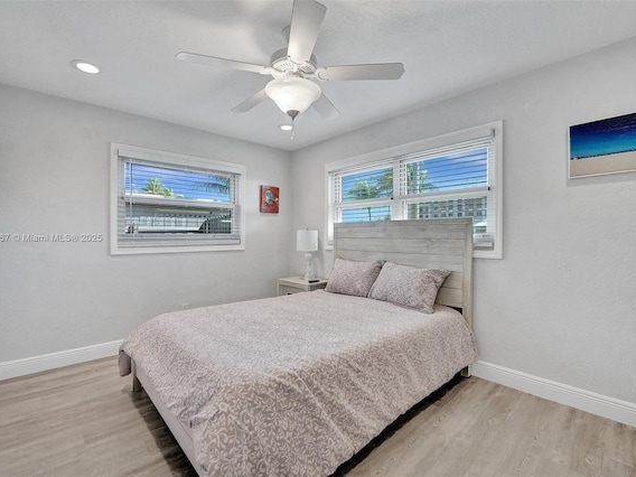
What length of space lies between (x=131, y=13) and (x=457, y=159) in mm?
2719

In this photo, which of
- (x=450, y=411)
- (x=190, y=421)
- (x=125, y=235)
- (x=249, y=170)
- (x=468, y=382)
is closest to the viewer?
(x=190, y=421)

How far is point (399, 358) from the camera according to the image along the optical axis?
2041 millimetres

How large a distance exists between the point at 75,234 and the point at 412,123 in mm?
3478

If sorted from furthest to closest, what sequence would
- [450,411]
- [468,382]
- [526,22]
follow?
[468,382] → [450,411] → [526,22]

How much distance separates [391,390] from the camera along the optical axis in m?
1.94

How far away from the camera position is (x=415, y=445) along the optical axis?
6.23 feet

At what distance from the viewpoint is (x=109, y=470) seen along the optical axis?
5.49 feet

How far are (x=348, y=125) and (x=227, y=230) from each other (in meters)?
2.01

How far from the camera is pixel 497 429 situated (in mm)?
2047

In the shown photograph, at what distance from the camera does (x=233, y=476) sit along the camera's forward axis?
1239 millimetres

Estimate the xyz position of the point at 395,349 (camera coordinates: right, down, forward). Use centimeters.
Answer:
(50, 71, 204)

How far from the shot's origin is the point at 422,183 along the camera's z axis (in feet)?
10.8

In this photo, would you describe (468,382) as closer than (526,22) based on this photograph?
No

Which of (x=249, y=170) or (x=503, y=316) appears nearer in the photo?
(x=503, y=316)

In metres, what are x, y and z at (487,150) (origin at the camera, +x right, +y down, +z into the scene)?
(1.49, -0.77, 2.80)

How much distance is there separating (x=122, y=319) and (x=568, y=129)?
14.1 feet

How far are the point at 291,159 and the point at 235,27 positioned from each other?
286cm

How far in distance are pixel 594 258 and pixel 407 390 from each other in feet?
5.19

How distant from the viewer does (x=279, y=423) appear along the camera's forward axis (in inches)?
55.1

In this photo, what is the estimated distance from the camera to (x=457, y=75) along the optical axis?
2531 millimetres

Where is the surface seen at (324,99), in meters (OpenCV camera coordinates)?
(0.04, -0.96, 2.20)

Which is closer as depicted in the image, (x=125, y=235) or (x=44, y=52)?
(x=44, y=52)
